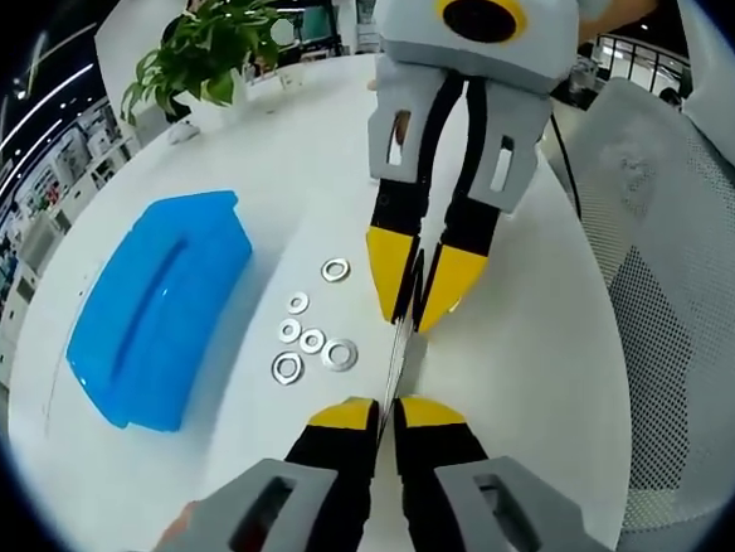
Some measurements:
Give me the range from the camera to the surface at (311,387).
13.0 cm
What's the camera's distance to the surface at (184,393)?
12.4 cm
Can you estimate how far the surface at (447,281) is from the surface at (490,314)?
5.1 cm
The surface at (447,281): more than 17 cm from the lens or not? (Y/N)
N
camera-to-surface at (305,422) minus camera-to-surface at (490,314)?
-2.5 cm
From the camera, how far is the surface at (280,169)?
27.8 cm
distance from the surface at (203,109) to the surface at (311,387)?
62.7 cm
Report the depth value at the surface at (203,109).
42.4 cm
